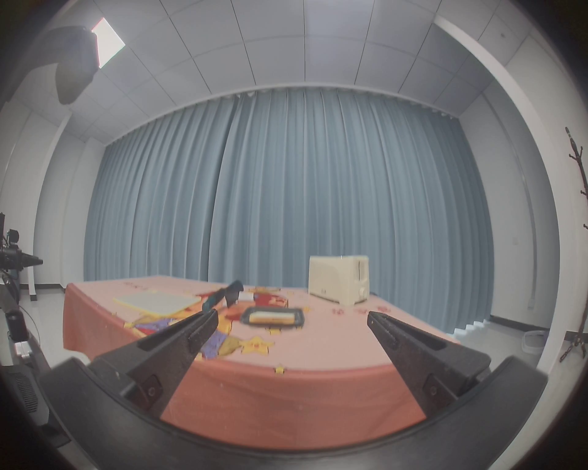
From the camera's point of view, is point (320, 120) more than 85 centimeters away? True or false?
true
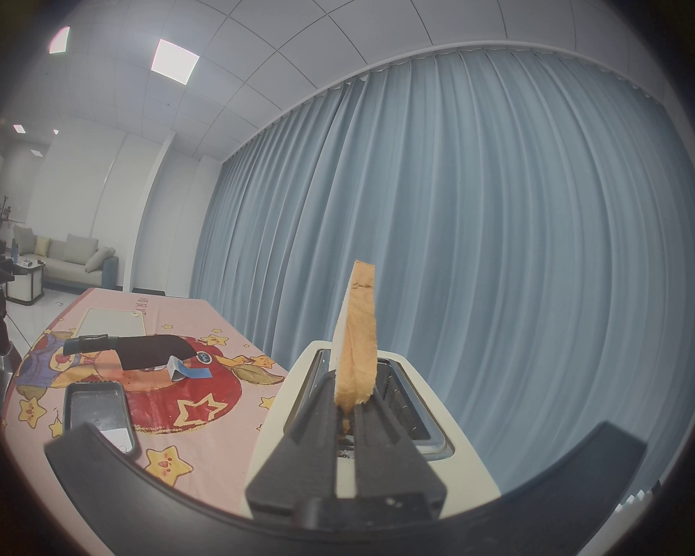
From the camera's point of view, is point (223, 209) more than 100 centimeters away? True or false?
true
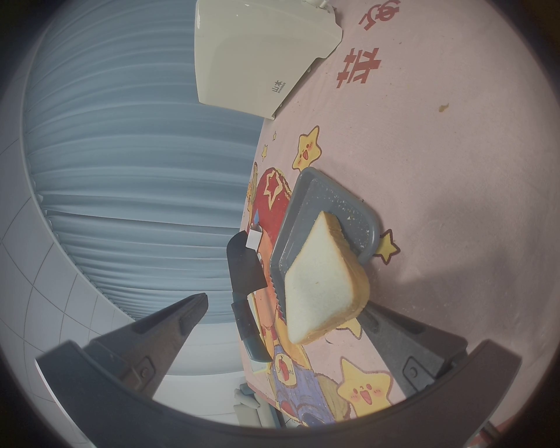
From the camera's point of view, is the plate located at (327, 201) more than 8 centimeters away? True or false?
true
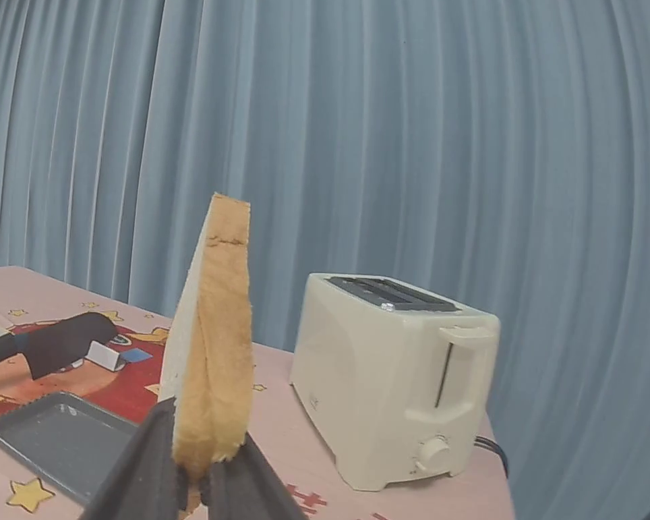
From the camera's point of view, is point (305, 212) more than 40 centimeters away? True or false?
true
